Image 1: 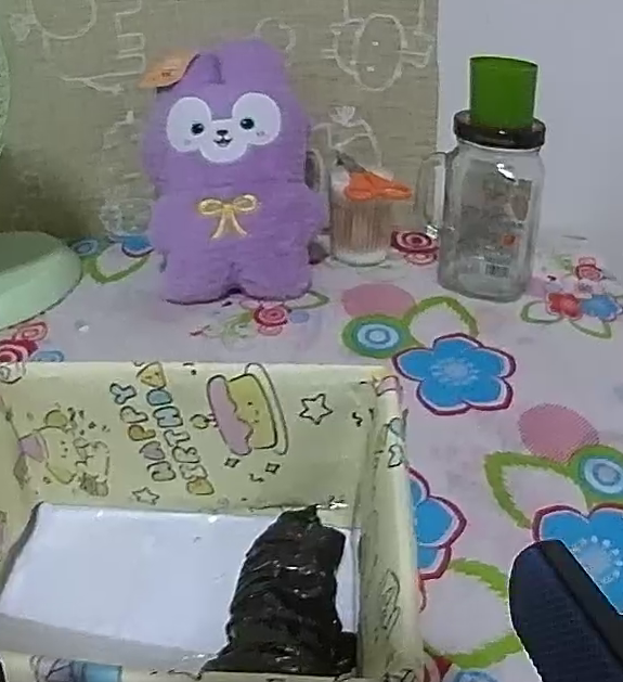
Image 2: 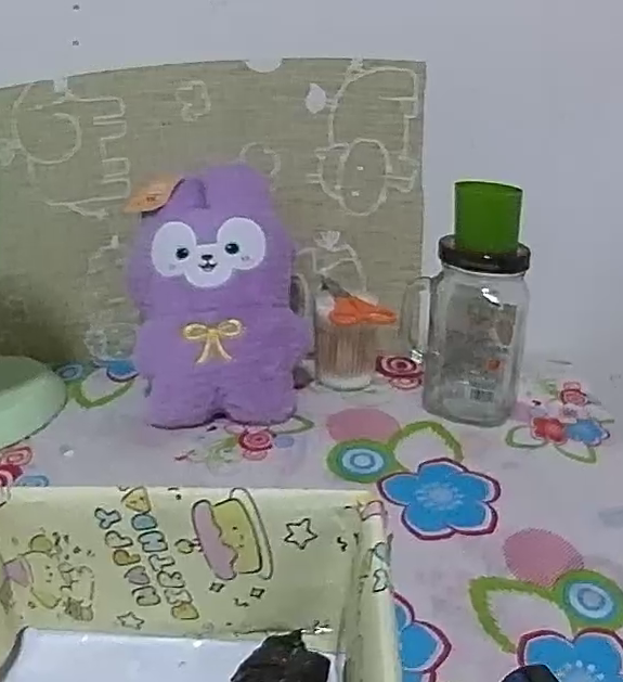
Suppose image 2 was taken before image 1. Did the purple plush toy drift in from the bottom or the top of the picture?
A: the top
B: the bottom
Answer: B
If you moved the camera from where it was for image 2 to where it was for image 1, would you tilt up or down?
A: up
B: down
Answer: B
